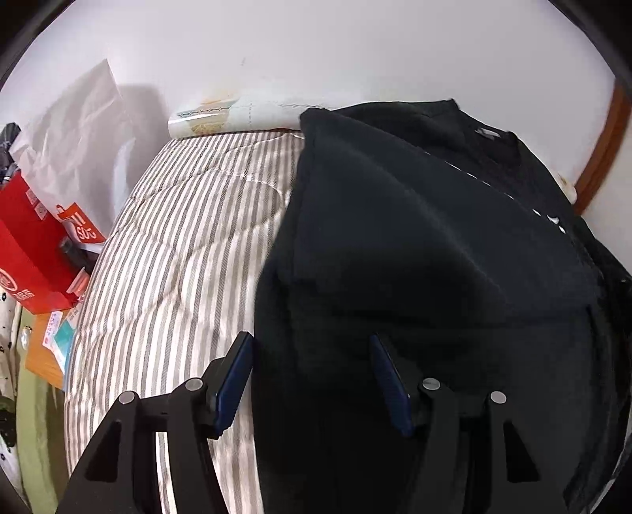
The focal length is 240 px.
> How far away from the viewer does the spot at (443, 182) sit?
about 223 millimeters
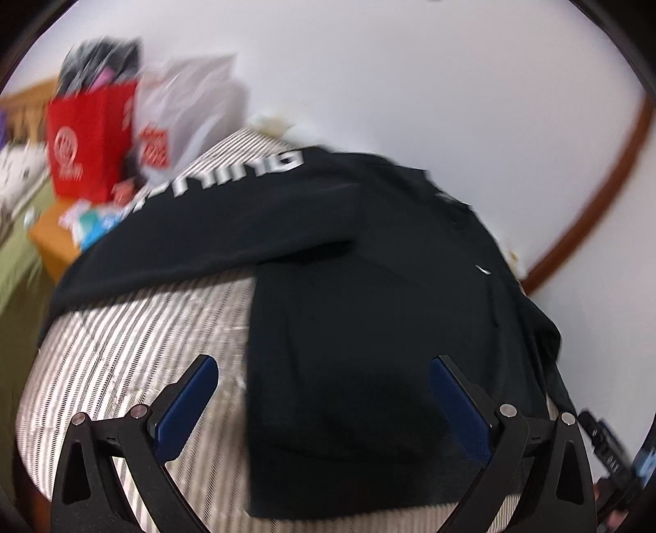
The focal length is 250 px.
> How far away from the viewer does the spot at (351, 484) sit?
about 149 millimeters
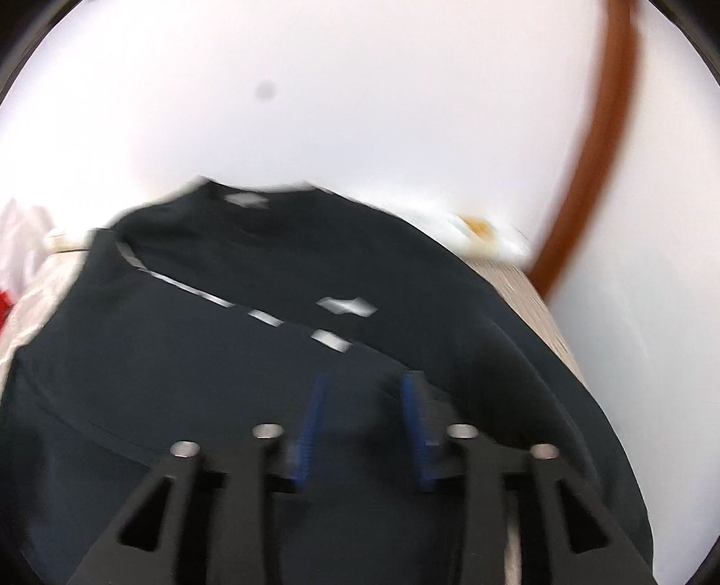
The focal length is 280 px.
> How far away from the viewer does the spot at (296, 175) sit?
about 369 millimeters
